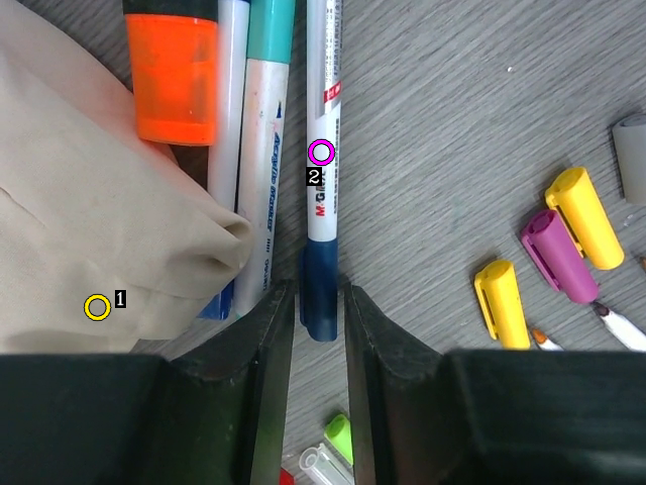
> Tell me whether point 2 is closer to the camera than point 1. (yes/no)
no
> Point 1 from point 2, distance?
approx 2.9 in
